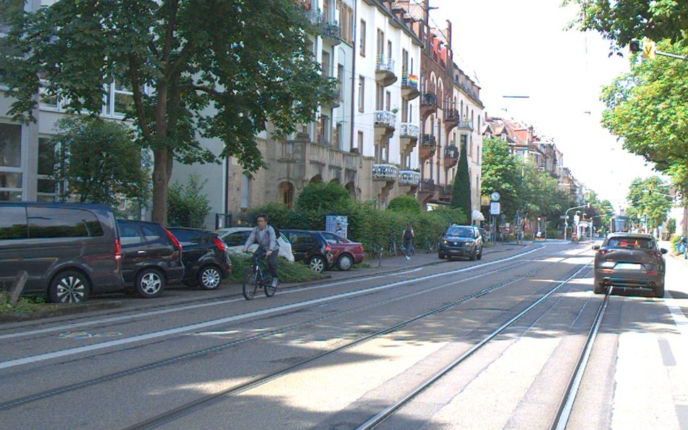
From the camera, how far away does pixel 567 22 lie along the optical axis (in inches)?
1189

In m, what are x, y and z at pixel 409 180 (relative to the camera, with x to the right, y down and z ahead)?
(5.15, -2.57, 79.32)

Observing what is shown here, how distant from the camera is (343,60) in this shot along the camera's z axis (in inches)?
2483

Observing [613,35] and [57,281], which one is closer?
[57,281]

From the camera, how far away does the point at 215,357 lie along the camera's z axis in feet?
38.4

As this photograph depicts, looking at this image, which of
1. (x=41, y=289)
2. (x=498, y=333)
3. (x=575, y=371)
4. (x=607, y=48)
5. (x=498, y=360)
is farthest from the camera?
(x=607, y=48)

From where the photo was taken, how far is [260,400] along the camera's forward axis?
8.80 meters

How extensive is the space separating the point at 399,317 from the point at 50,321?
561 cm

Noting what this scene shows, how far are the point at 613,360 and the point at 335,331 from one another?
440 cm

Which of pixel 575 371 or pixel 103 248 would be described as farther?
pixel 103 248

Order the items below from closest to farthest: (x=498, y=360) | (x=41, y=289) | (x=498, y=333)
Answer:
1. (x=498, y=360)
2. (x=498, y=333)
3. (x=41, y=289)

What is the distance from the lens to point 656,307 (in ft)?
68.6

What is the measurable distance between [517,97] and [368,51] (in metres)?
12.2

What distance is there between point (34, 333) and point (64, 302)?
12.3 ft

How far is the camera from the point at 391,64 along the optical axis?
70516mm

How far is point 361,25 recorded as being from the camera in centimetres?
6807

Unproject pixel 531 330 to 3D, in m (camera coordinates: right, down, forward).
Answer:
(2.89, 1.70, 15.43)

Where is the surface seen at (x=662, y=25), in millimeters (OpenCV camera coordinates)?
(8899, -5061, 27682)

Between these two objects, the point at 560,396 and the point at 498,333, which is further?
the point at 498,333

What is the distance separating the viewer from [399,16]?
78253 millimetres

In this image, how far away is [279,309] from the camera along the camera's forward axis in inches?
757

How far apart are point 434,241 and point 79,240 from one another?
139 ft

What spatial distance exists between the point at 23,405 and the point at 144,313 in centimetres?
973
